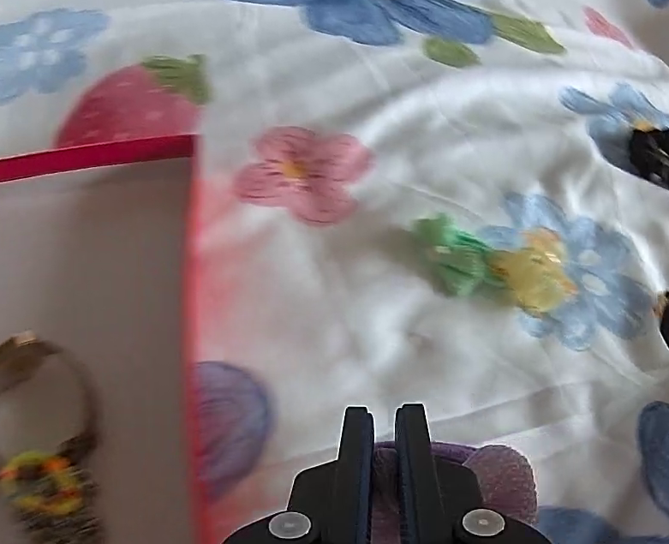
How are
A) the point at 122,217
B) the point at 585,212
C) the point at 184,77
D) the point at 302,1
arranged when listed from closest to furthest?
the point at 122,217 < the point at 585,212 < the point at 184,77 < the point at 302,1

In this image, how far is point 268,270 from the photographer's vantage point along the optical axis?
0.842 ft

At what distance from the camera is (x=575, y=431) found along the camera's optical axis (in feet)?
0.671

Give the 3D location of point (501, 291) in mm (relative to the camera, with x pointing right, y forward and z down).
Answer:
(85, 262, 10)

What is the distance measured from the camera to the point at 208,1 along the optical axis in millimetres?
411

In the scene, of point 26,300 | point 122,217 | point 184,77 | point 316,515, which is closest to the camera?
point 316,515

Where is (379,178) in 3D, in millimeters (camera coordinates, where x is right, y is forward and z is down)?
(26, 305, -54)

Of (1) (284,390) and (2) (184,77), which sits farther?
(2) (184,77)

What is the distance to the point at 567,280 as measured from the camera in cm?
24.7

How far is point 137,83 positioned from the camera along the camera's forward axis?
34.4 centimetres

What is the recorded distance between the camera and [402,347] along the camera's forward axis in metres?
0.234

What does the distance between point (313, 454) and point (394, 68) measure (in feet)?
0.959

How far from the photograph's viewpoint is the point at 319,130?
12.80 inches

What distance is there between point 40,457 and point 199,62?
290 mm

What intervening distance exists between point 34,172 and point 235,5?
23.7cm

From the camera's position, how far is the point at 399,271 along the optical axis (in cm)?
26.2

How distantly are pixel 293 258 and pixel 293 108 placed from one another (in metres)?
0.124

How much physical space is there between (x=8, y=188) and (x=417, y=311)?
0.247m

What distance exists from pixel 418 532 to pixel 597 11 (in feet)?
2.255

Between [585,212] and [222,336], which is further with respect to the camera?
[585,212]

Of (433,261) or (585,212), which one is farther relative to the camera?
(585,212)

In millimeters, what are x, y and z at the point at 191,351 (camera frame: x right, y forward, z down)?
(-53, 191, 29)

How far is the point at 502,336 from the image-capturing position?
24.3 cm
